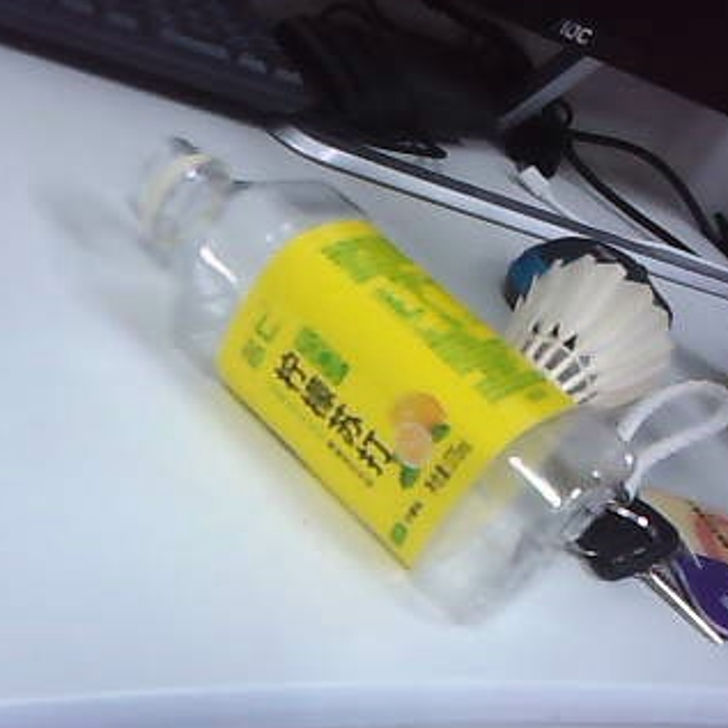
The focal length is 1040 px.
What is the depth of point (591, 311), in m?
0.36
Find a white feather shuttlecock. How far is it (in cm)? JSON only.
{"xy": [589, 324], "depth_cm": 35.5}
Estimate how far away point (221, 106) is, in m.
0.48
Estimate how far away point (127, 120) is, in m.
0.43
